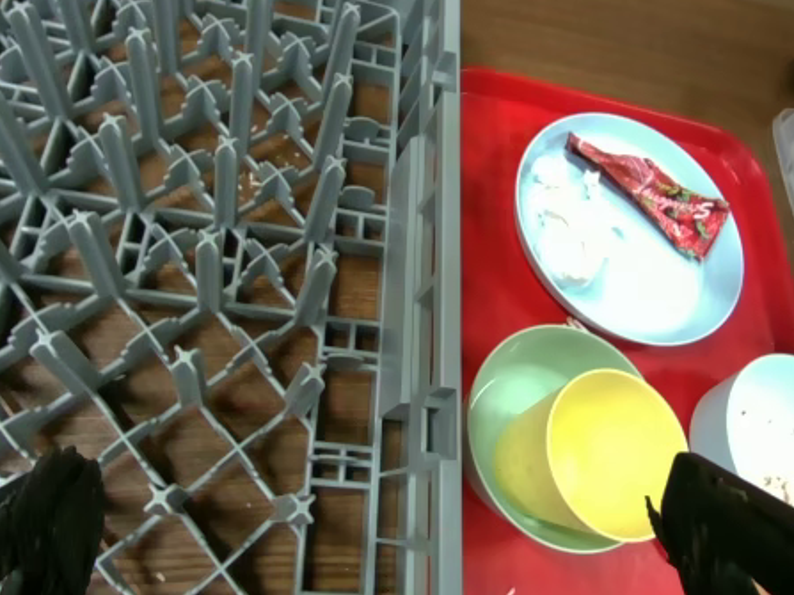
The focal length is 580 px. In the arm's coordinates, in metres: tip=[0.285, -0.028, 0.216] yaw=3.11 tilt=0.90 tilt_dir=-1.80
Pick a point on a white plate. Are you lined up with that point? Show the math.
White plate: at (659, 297)
Going straight down, the gripper lands at: (276, 516)
Offset right in the image ≈ 0.260 m
Offset up in the image ≈ 0.149 m
Image right, in the arm's axes = (cos(yaw), sin(yaw)) = (cos(3.11), sin(3.11)) = (-1.000, 0.032)
Image up, in the arm's axes = (-sin(yaw), cos(yaw)) = (-0.032, -1.000)
Move = offset right × image right + offset up × image up = 0.260 × (-1.000, 0.032) + 0.149 × (-0.032, -1.000) = (-0.265, -0.141) m
Goal = tip + move = (0.285, -0.028) + (-0.265, -0.141) = (0.020, -0.169) m
Length of the move = √((-0.265)² + (-0.141)²) = 0.300 m
Lined up (within 0.02 m)? 0.300 ≥ 0.02, so no
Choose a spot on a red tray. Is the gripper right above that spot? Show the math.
Red tray: at (510, 103)
Going straight down, the gripper lands at: (276, 516)
Offset right in the image ≈ 0.159 m
Offset up in the image ≈ 0.302 m
Image right, in the arm's axes = (cos(yaw), sin(yaw)) = (cos(3.11), sin(3.11)) = (-1.000, 0.032)
Image up, in the arm's axes = (-sin(yaw), cos(yaw)) = (-0.032, -1.000)
Move = offset right × image right + offset up × image up = 0.159 × (-1.000, 0.032) + 0.302 × (-0.032, -1.000) = (-0.169, -0.297) m
Goal = tip + move = (0.285, -0.028) + (-0.169, -0.297) = (0.116, -0.325) m
Length of the move = √((-0.169)² + (-0.297)²) = 0.342 m
Lined up (within 0.02 m)? 0.342 ≥ 0.02, so no
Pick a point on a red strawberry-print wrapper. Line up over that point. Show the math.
Red strawberry-print wrapper: at (688, 215)
Going straight down, the gripper lands at: (276, 516)
Offset right in the image ≈ 0.290 m
Offset up in the image ≈ 0.214 m
Image right, in the arm's axes = (cos(yaw), sin(yaw)) = (cos(3.11), sin(3.11)) = (-1.000, 0.032)
Image up, in the arm's axes = (-sin(yaw), cos(yaw)) = (-0.032, -1.000)
Move = offset right × image right + offset up × image up = 0.290 × (-1.000, 0.032) + 0.214 × (-0.032, -1.000) = (-0.297, -0.205) m
Goal = tip + move = (0.285, -0.028) + (-0.297, -0.205) = (-0.012, -0.233) m
Length of the move = √((-0.297)² + (-0.205)²) = 0.361 m
Lined up before the move (within 0.02 m)? 0.361 ≥ 0.02, so no
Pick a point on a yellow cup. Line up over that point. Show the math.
Yellow cup: at (588, 446)
Going straight down, the gripper lands at: (276, 516)
Offset right in the image ≈ 0.169 m
Offset up in the image ≈ 0.038 m
Image right, in the arm's axes = (cos(yaw), sin(yaw)) = (cos(3.11), sin(3.11)) = (-1.000, 0.032)
Image up, in the arm's axes = (-sin(yaw), cos(yaw)) = (-0.032, -1.000)
Move = offset right × image right + offset up × image up = 0.169 × (-1.000, 0.032) + 0.038 × (-0.032, -1.000) = (-0.170, -0.033) m
Goal = tip + move = (0.285, -0.028) + (-0.170, -0.033) = (0.115, -0.061) m
Length of the move = √((-0.170)² + (-0.033)²) = 0.173 m
Lined up before the move (within 0.02 m)? 0.173 ≥ 0.02, so no
